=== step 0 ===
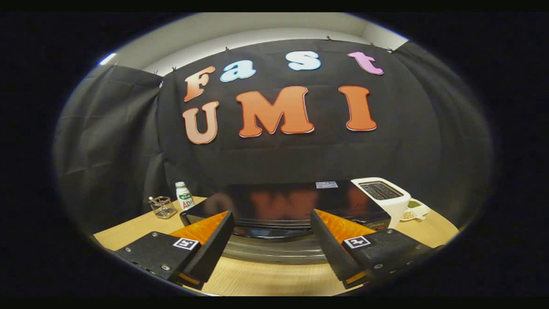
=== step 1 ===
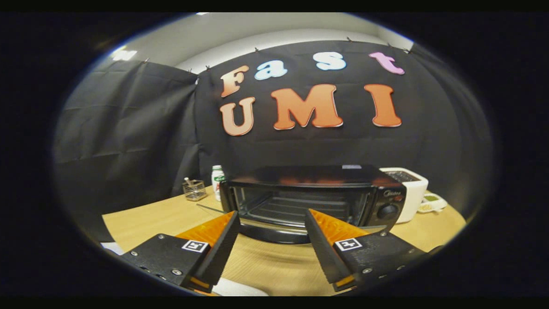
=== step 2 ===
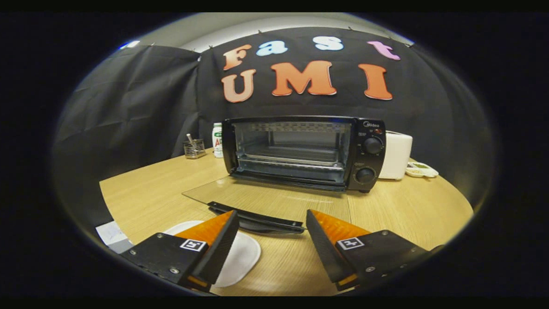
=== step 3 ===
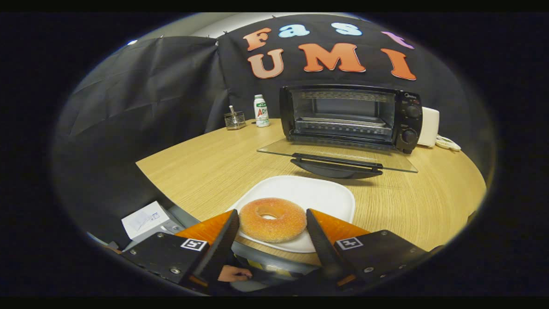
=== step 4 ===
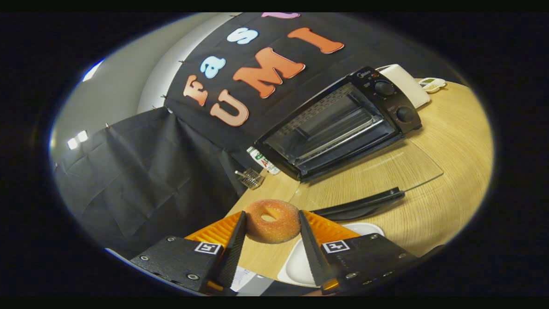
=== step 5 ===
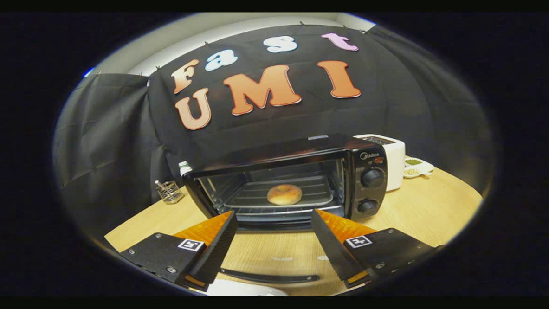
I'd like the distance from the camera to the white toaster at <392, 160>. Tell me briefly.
It's roughly 25.9cm from the lens.
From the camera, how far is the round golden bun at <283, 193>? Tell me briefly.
It's 29.3cm away.
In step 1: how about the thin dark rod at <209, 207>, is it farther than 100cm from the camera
No.
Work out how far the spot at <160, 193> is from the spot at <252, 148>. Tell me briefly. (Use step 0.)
Roughly 84.1cm in a straight line.
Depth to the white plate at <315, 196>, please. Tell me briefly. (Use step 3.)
Roughly 19.8cm from the viewpoint.
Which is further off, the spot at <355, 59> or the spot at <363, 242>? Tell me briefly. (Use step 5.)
The spot at <355, 59> is further away.
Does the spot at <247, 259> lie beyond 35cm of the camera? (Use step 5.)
No.
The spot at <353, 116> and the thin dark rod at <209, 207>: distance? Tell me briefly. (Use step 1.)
Estimated: 81.0cm.
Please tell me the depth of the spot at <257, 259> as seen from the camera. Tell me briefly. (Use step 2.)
It's roughly 13.0cm from the lens.
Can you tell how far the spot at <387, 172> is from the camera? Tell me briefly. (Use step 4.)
Somewhere near 20.6cm.
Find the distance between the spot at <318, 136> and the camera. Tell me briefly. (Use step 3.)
I'd say 38.6cm.
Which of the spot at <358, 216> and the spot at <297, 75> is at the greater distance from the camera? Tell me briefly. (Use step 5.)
The more distant is the spot at <297, 75>.
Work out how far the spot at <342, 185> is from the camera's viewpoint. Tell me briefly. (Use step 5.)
The spot at <342, 185> sits about 21.4cm away.
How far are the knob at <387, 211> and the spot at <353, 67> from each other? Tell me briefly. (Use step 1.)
About 79.7cm, straight-line.
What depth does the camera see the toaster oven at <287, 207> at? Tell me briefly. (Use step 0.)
Roughly 25.8cm.
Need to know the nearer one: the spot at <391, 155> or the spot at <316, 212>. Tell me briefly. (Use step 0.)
Going with the spot at <316, 212>.
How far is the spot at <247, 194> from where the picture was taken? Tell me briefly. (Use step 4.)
Somewhere near 76.5cm.
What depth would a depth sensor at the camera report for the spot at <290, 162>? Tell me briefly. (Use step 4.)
Close to 39.9cm.
